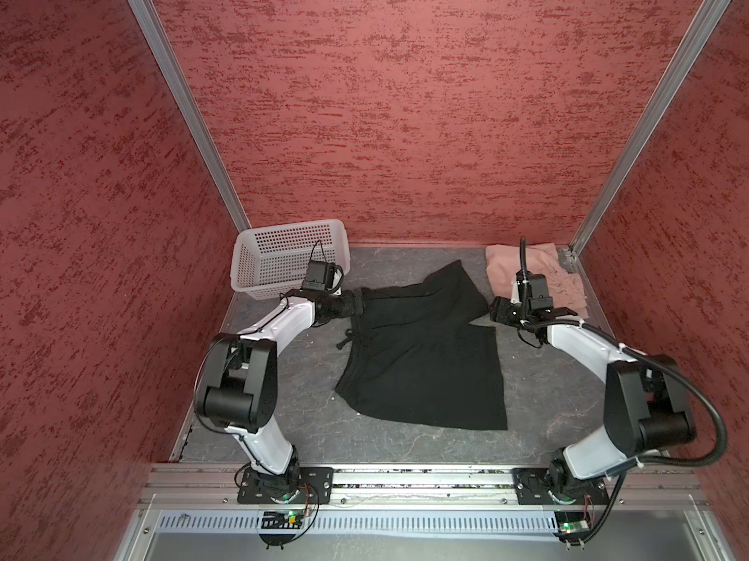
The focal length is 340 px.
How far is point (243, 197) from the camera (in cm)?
111.8
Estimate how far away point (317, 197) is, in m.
1.112
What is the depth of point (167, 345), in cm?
81.0
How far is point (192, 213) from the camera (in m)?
0.920
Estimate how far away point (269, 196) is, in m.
1.107
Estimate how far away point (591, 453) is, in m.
0.591
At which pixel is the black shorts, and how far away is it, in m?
(421, 350), 0.945 m
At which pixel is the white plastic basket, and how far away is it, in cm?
(268, 260), 118.4 cm
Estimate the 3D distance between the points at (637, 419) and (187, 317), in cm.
99.1
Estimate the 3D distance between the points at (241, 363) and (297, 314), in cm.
13.2
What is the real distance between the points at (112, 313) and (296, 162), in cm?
59.5
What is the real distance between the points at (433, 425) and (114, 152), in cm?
90.5
